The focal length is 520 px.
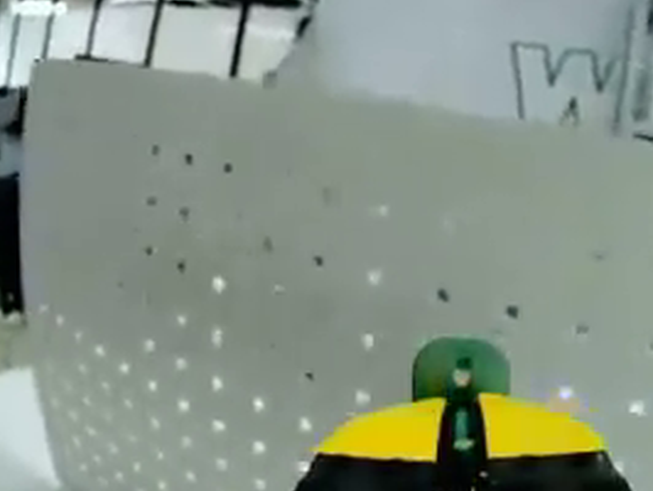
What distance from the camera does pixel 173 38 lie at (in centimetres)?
414.0

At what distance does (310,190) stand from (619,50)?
2.55m

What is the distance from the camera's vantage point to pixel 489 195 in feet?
0.55

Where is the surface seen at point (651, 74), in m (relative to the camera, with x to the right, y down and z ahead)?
(1.194, -0.618, 1.578)

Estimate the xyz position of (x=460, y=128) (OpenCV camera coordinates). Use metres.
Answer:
(0.045, -0.039, 0.168)

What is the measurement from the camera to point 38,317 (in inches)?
13.94

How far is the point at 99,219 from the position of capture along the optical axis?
11.19 inches

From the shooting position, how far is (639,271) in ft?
0.47

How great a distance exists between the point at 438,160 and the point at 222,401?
0.16 m

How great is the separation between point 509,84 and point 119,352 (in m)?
2.52

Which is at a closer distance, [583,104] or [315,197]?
[315,197]

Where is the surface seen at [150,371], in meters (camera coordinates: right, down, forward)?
(-0.102, 0.073, 0.280)

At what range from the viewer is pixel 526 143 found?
157 mm

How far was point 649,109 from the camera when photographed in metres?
1.61

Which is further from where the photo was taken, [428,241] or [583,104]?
[583,104]

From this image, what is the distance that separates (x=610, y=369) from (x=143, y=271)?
223mm

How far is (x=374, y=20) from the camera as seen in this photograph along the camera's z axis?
2528mm

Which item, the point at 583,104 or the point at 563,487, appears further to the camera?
the point at 583,104

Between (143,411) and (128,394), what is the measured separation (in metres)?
0.01

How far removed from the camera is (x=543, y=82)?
7.669 ft

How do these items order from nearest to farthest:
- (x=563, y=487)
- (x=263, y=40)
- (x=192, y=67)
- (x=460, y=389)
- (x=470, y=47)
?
(x=563, y=487)
(x=460, y=389)
(x=470, y=47)
(x=263, y=40)
(x=192, y=67)

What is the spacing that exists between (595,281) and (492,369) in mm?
57

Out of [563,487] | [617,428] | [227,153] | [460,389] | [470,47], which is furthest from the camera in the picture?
[470,47]
